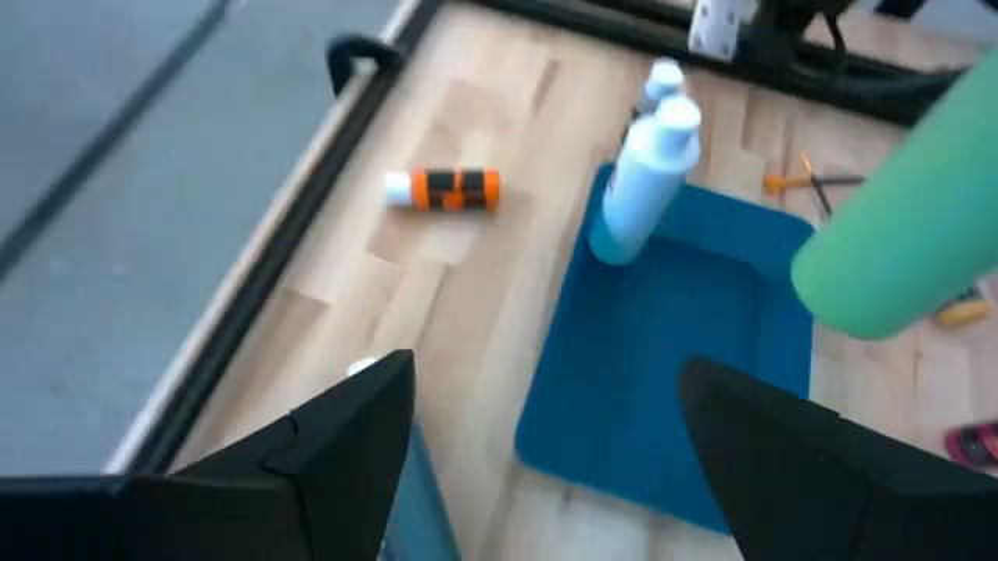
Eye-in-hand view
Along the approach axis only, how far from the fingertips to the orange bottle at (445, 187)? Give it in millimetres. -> 342 millimetres
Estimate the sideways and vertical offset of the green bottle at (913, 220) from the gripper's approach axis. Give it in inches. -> 4.1 inches to the right / 1.0 inches up
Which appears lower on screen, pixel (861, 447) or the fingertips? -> pixel (861, 447)
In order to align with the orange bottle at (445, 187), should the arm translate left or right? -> left
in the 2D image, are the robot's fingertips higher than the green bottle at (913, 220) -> no
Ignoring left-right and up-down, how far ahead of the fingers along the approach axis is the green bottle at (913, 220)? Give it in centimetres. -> 4.2 centimetres
